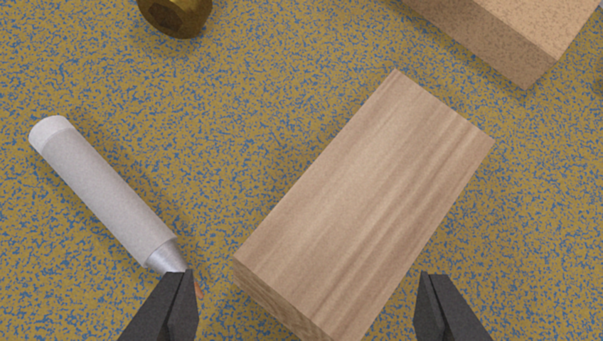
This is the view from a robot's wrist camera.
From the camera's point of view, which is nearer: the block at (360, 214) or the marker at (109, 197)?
block

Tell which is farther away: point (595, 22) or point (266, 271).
point (595, 22)

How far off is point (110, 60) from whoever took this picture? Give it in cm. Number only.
21.7

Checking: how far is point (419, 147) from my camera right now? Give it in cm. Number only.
16.1

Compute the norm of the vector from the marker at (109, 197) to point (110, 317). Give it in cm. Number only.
4.5

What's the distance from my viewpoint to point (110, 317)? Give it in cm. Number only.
17.8

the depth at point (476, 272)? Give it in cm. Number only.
20.3

